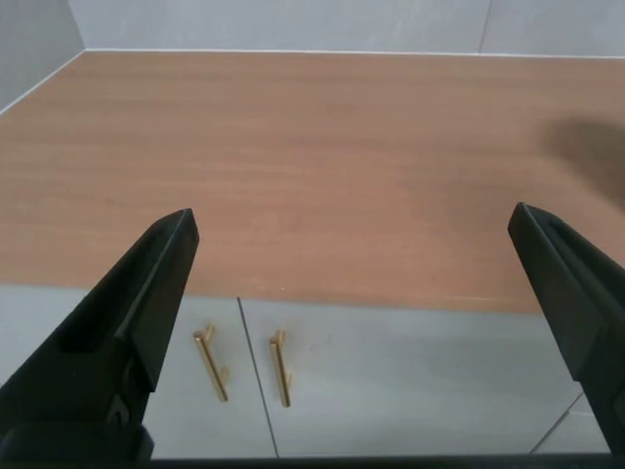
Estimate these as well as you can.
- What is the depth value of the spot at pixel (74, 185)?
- 20.9 inches, roughly.
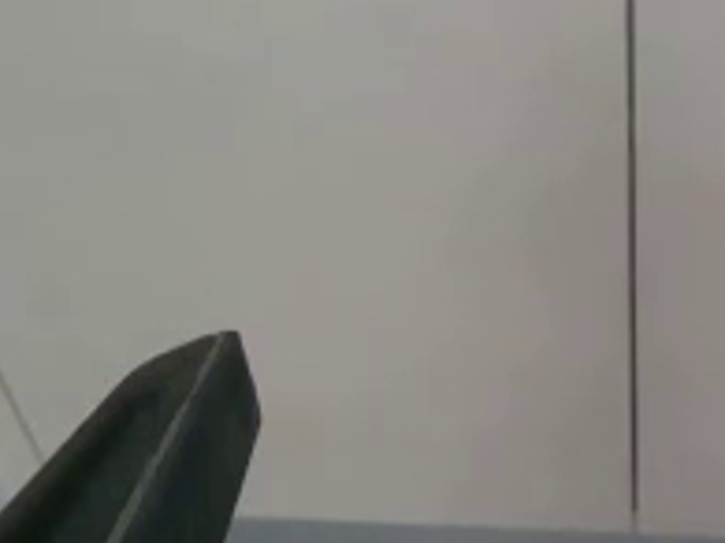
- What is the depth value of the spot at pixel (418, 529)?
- 36.9 inches, roughly.
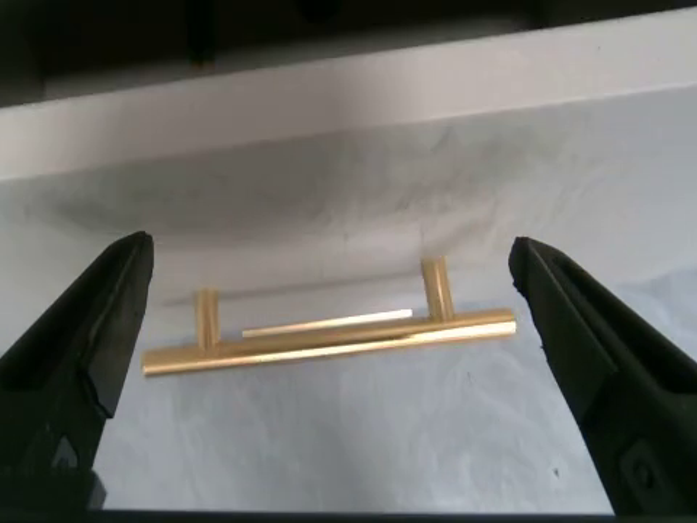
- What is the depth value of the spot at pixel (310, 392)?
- 23.8 inches, roughly.
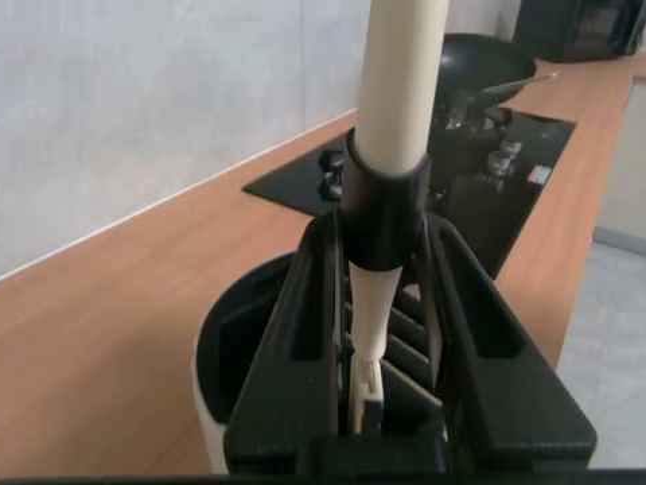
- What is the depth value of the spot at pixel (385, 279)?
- 4.7 inches, roughly.
